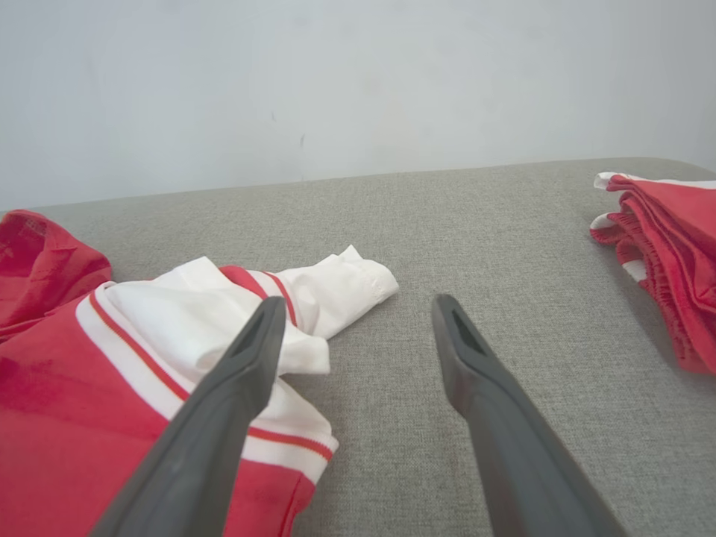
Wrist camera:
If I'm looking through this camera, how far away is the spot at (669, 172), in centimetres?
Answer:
approximately 36.2 cm
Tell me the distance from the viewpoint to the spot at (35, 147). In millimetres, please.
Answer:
approximately 573 mm
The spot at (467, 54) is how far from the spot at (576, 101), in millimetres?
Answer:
approximately 161 mm
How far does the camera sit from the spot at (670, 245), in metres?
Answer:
approximately 0.174 m
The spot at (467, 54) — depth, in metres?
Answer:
approximately 0.466 m
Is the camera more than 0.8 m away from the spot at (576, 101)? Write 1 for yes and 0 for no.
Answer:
0
